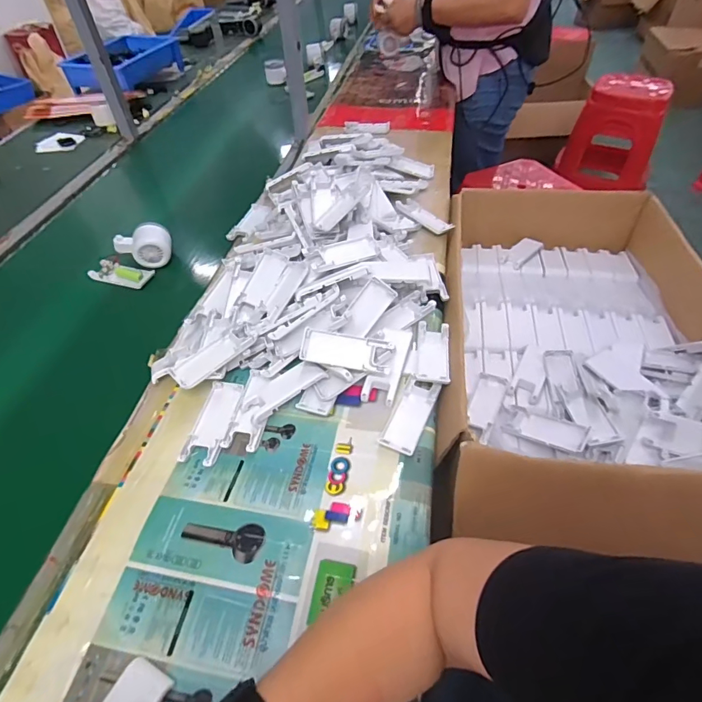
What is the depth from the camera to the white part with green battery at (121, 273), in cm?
70.1
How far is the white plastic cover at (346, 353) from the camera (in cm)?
50.2
